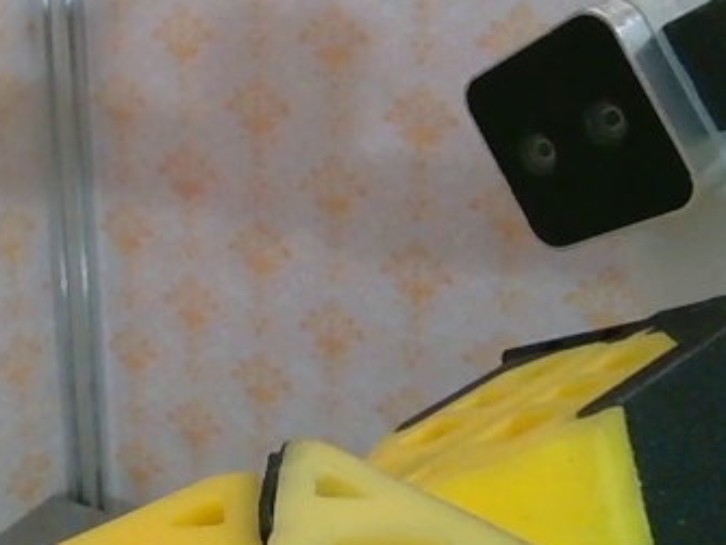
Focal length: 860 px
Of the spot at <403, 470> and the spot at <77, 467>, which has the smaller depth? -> The spot at <403, 470>
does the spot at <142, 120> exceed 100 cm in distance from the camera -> No
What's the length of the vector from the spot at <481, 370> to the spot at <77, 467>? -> 44.0 cm
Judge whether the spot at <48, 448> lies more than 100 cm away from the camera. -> No
